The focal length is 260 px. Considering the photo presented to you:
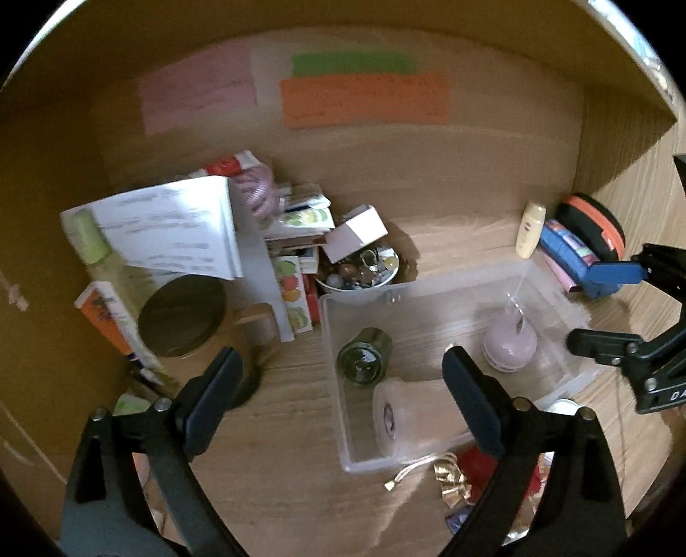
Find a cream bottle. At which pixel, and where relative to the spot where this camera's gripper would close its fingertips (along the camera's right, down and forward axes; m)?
[530,229], offset (0.315, -0.115, 0.226)

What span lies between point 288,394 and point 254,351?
0.056m

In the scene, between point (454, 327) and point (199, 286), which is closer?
point (199, 286)

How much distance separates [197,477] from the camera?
6.52 inches

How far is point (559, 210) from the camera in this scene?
13.92 inches

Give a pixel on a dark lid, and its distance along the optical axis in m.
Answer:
[182, 315], 0.184 m

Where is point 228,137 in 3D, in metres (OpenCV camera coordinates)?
(-0.132, -0.163, 0.255)

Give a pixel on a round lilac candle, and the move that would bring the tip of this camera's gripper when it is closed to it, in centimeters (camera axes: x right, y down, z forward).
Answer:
[510, 347], offset (17.1, 3.7, 9.1)

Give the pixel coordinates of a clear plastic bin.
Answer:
(450, 279)

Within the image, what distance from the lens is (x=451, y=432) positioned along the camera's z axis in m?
0.154

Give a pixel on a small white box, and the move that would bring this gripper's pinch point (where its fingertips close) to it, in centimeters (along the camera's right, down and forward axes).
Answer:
(356, 232), offset (1.5, -8.4, 15.2)

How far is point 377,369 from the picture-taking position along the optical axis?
0.198 metres

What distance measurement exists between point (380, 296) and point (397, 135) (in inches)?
7.82

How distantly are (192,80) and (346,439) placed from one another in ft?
1.225

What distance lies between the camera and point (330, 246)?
11.29 inches

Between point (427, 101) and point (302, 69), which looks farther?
point (427, 101)

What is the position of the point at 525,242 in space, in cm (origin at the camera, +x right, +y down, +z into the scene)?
(31.7, -6.0, 37.5)

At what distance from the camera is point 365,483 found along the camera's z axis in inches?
6.72

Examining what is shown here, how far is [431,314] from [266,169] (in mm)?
236

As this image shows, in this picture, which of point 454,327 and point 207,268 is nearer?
point 207,268

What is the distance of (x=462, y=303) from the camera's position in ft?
0.932

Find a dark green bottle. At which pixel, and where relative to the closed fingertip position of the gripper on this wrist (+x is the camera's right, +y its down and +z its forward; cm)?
(365, 358), offset (1.8, 2.9, 7.0)

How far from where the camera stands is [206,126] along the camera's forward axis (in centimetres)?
24.0
